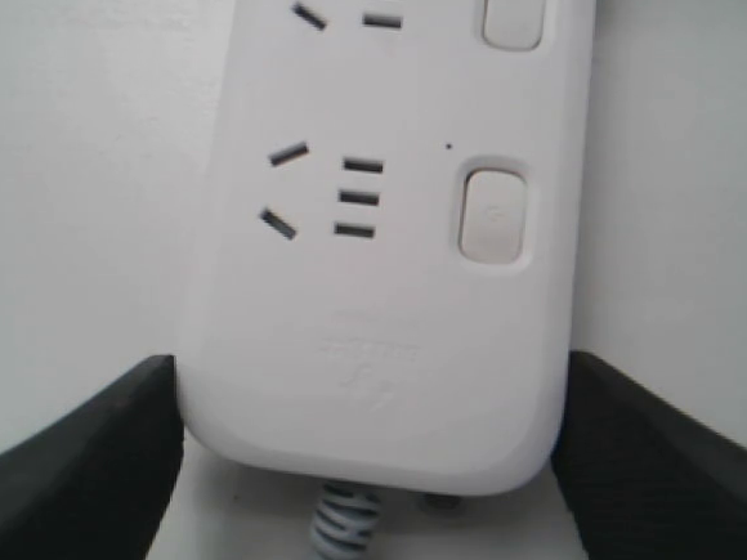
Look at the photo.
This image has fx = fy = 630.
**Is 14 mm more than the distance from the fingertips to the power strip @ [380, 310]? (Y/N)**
N

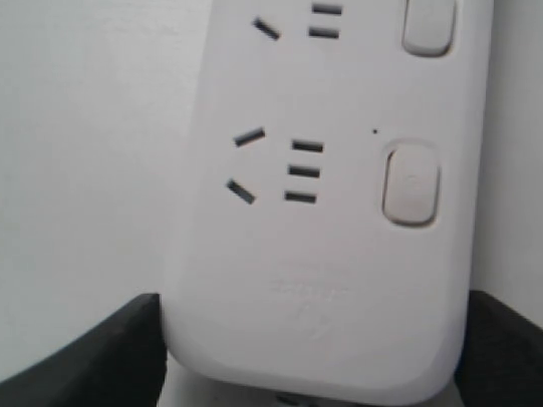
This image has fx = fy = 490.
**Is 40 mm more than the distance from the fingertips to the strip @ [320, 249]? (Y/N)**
Y

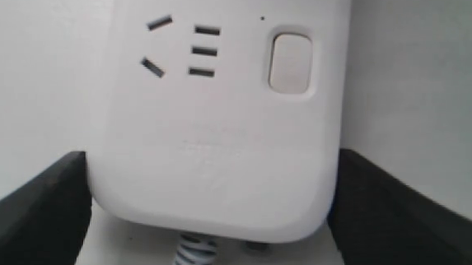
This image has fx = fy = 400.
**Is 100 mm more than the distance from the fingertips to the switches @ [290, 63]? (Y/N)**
Y

